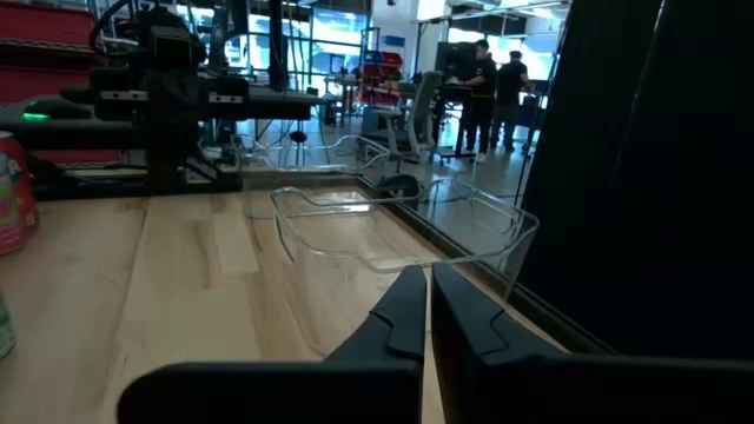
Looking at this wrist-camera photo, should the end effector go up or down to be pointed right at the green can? Down.
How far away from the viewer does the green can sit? 29.7 centimetres.
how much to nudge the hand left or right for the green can 30.4 centimetres to the left.
